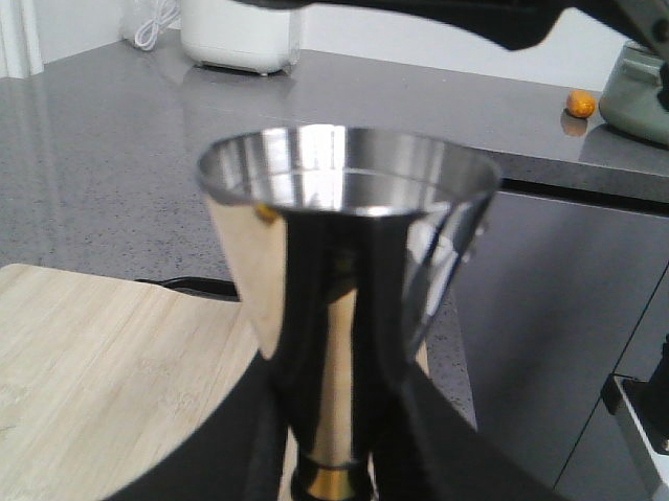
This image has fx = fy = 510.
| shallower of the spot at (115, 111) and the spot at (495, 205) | the spot at (115, 111) |
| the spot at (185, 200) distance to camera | 19.4 inches |
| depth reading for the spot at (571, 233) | 31.2 inches |
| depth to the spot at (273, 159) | 3.9 inches |
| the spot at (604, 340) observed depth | 34.7 inches |
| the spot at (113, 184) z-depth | 19.7 inches |
